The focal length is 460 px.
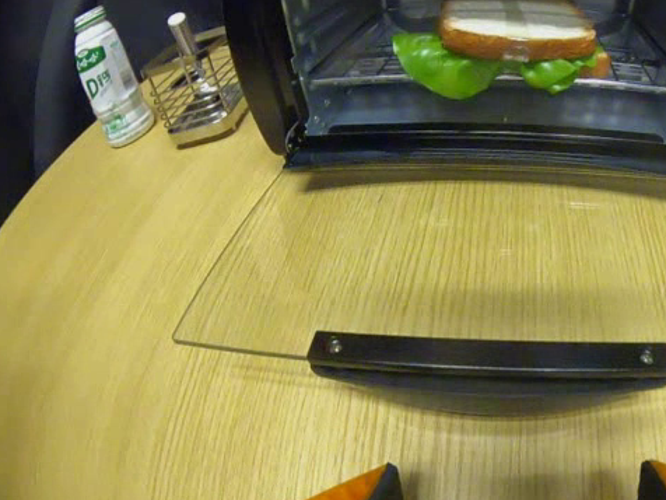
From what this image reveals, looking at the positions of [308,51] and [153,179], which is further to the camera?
[153,179]

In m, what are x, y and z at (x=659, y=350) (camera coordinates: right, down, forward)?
(0.100, 0.036, 0.113)

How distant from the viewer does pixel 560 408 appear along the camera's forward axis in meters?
0.160

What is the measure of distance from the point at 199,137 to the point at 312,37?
0.501 ft

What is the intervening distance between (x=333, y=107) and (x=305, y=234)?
9.8cm

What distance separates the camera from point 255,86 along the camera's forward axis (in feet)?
0.833

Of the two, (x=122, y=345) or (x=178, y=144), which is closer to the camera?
(x=122, y=345)

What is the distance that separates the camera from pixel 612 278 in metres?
0.195

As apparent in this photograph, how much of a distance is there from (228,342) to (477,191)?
16.9cm

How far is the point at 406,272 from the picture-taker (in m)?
0.228

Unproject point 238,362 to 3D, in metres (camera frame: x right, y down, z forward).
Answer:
(-0.049, 0.059, 0.217)

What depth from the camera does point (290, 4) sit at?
22.8cm

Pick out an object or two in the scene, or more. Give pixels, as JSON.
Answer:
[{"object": "wooden table", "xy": [80, 384]}]

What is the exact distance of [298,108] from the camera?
10.55 inches

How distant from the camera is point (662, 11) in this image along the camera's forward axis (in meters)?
0.222

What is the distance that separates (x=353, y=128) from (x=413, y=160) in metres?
0.044

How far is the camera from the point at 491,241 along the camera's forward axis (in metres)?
0.229

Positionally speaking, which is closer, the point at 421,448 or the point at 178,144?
the point at 421,448
